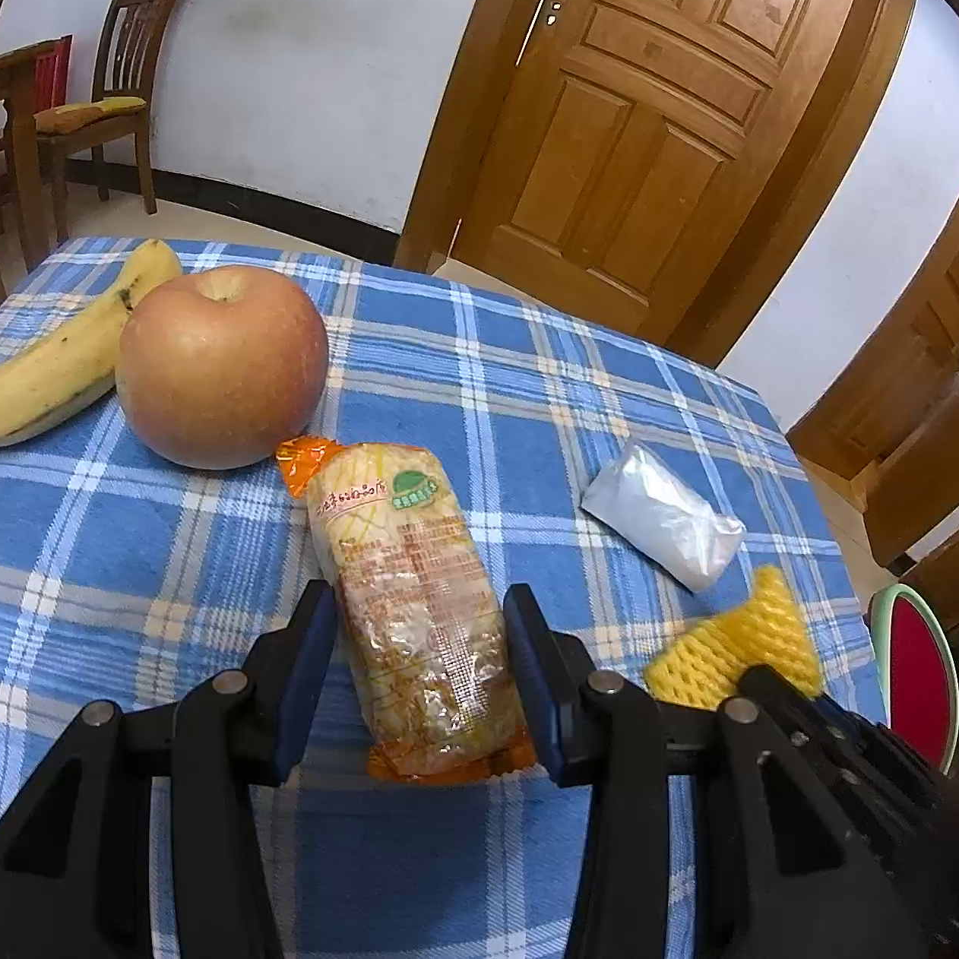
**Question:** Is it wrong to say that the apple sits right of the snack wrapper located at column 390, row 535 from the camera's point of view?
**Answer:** yes

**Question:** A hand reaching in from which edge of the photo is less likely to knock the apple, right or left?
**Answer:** right

